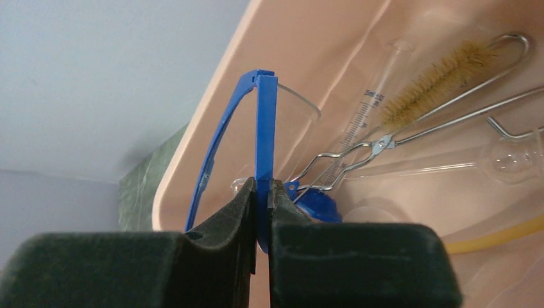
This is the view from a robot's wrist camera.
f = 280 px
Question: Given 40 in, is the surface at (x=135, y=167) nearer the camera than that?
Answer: yes

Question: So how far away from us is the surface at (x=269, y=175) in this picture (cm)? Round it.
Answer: 12 cm

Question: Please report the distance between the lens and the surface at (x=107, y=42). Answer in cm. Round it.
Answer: 31 cm

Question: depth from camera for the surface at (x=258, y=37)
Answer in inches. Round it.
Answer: 7 in

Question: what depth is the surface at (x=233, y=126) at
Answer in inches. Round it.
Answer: 8 in

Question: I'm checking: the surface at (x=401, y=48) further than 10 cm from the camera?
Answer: yes

